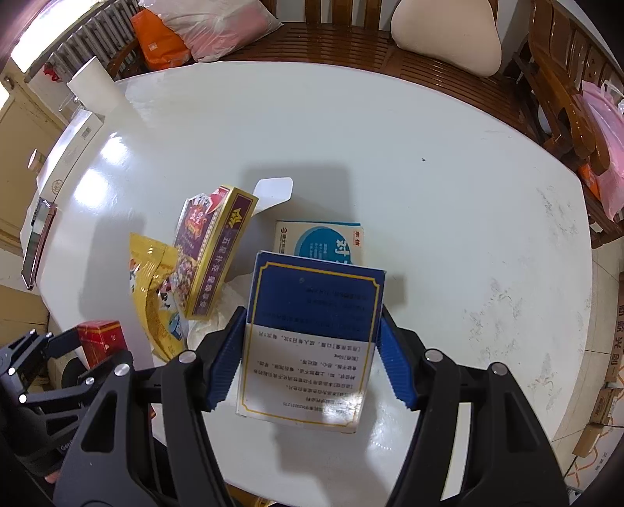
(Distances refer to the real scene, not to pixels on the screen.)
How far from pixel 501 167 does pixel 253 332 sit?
27.6 cm

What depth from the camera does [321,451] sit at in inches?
5.35

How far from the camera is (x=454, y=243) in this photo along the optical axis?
0.172m

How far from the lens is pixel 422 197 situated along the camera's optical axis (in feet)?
0.606

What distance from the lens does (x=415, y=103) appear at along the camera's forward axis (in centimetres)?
21.7

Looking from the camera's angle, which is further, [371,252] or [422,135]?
[422,135]

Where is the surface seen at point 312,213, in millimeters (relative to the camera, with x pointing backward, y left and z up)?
(-187, 0, 29)

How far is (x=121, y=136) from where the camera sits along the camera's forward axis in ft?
0.819

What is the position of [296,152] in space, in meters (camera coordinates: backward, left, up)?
(-0.206, 0.014, 0.090)

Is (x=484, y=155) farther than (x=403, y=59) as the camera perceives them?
No

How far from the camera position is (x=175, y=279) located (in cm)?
14.7

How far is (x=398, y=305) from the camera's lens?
0.536ft

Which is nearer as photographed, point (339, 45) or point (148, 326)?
point (148, 326)

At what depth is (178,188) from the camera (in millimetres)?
207

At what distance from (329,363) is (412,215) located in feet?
0.444

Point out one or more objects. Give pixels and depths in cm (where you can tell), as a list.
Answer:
- light-blue medicine box (319,241): 15.6 cm
- yellow wrapper (156,288): 12.3 cm
- purple-and-gold card box (210,253): 13.1 cm
- red pack (101,335)
- beige cushion (444,39)
- blue-and-white medicine box (312,331): 10.0 cm

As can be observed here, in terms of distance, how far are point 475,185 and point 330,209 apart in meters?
0.144
